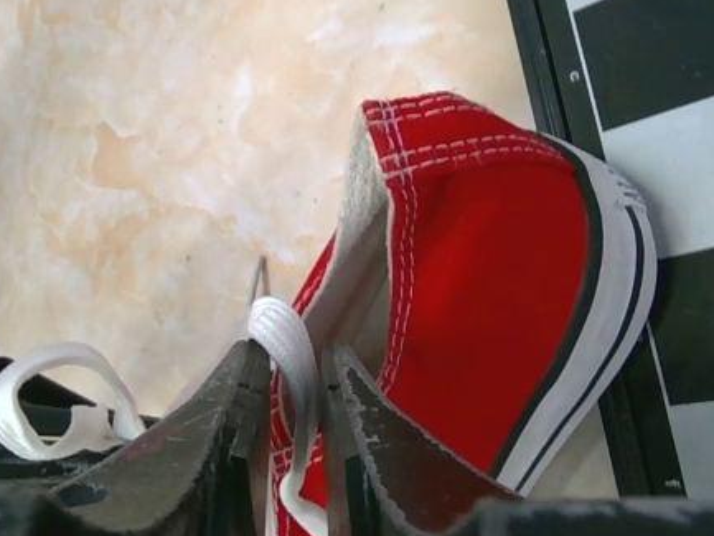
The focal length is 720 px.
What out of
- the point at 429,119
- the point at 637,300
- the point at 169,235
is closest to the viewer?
the point at 429,119

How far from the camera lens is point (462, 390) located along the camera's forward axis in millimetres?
155

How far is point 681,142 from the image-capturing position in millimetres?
181

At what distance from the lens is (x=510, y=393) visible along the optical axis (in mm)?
158

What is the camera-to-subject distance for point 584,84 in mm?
195

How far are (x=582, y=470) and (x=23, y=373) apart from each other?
0.151 metres

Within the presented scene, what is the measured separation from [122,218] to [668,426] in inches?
9.25

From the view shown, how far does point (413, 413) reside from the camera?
15.5 cm

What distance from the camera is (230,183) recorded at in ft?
0.929

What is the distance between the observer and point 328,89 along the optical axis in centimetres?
26.2

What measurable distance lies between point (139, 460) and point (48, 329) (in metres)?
0.282

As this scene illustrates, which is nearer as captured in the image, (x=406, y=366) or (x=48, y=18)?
(x=406, y=366)

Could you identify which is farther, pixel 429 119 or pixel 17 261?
pixel 17 261

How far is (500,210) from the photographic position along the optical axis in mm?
146

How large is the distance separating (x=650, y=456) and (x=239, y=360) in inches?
4.33

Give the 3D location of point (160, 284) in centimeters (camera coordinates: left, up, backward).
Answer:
(8.4, -0.7, -30.0)

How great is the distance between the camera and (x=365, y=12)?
10.10 inches

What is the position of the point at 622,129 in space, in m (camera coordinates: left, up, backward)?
(-0.068, 0.036, -0.188)

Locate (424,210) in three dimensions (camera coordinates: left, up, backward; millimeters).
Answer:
(-13, 11, -140)

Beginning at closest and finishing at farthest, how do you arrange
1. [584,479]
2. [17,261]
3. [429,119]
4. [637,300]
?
[429,119], [637,300], [584,479], [17,261]

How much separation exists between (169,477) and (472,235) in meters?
0.085

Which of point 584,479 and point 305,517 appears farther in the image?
point 584,479

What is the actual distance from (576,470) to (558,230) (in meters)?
0.088
